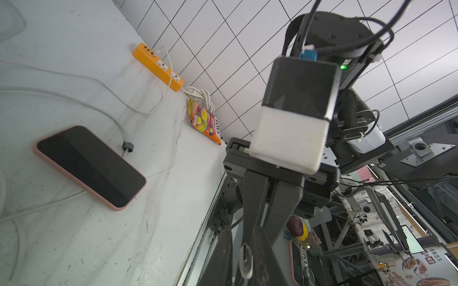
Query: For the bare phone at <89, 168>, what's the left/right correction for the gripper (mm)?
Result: 246 mm to the left
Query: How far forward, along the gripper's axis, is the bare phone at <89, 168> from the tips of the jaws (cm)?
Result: 15.8 cm
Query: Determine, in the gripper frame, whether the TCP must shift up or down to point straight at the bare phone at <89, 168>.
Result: down
